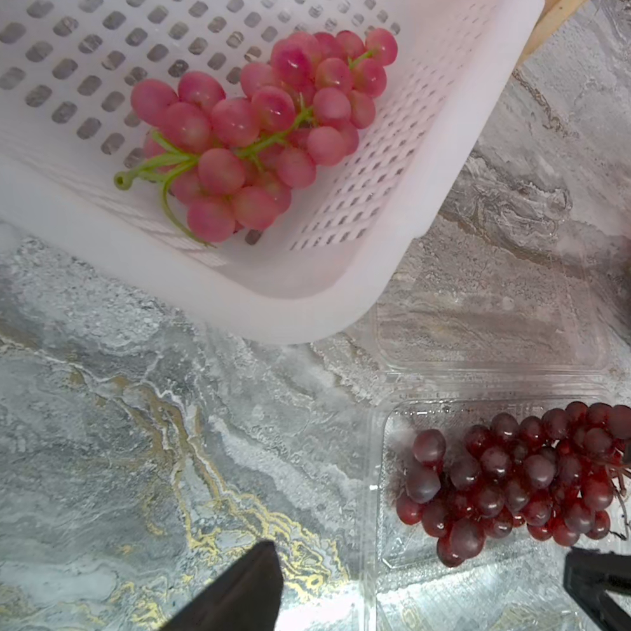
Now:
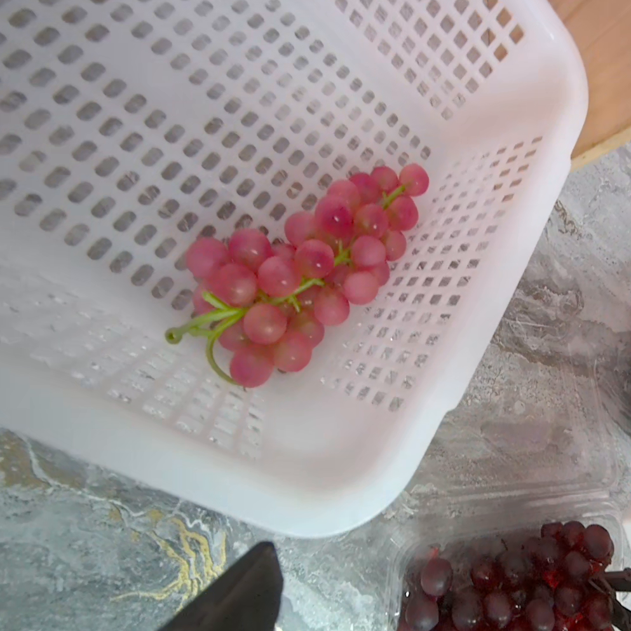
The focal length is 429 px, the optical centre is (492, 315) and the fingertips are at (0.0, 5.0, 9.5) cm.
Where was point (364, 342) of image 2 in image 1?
[333, 203]
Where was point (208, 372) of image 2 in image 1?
[163, 220]
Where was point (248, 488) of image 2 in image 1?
[205, 292]
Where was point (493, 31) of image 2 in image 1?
out of view
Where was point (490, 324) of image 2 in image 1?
[459, 154]
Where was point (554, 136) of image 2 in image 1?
out of view
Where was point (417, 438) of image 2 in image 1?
[384, 256]
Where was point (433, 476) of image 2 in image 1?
[417, 364]
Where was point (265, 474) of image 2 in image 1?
[222, 277]
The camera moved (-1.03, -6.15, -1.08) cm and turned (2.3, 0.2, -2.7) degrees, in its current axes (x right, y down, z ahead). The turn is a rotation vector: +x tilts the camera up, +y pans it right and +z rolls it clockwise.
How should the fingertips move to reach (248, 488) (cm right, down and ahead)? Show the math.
Match in image 1: (205, 292)
Lens distortion: small
Corrected for the turn = (205, 292) rotated by (-2.3, -0.2, 2.7) degrees = (204, 296)
Shift in y = 296 - 488 = -192 px
Pixels from centre = 296 - 315 = -19 px
Depth = (focal length * move down - pixels from centre * move ahead) / shift = (429 * (-6.15) - (-19) * (-1.08)) / (-192) = (-2638.35 - 20.52) / (-192) = -2658.87 / (-192) = 13.8 cm
Right of the camera ~ -7.8 cm
Down from the camera ~ 5.3 cm
From the fingertips = (right, down, depth) - fingertips = (-7.8, 5.3, 13.8) - (0.0, 5.0, 9.5) = (-7.8, 0.3, 4.3) cm
Between the fingers? no
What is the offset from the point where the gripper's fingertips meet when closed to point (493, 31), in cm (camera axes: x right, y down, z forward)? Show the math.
Match in image 1: out of view, so can't triangulate
Depth by eye ~ 24.2 cm
Right of the camera ~ 0.0 cm
Down from the camera ~ -15.1 cm
From the fingertips = (right, down, depth) - fingertips = (0.0, -15.1, 24.2) - (0.0, 5.0, 9.5) = (0.0, -20.1, 14.7) cm
Between the fingers? no
